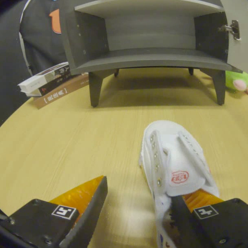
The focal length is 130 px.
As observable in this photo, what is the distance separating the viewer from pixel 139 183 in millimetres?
156

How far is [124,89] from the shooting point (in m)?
0.41

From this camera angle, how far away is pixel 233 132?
7.71 inches

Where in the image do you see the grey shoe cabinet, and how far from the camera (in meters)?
(150,31), 0.359 meters

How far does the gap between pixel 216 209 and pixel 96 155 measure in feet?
0.62

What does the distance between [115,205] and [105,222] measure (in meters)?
0.03

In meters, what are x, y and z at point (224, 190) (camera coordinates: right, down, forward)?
(0.131, 0.102, 0.111)

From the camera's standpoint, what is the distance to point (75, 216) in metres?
0.06

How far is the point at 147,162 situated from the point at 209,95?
0.31 metres

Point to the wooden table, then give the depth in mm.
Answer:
(65,141), 247 mm

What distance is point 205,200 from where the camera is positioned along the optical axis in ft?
0.25

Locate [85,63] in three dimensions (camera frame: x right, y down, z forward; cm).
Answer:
(-9.7, -16.9, 27.8)

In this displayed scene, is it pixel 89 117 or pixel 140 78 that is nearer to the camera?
pixel 89 117

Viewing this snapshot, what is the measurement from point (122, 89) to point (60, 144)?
10.53 inches

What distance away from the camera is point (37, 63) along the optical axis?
656 mm

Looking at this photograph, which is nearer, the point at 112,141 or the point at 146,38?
the point at 112,141

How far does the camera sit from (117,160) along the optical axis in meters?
0.19

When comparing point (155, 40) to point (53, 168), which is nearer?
point (53, 168)

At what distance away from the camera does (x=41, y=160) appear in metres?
0.21

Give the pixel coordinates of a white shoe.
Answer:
(176, 166)
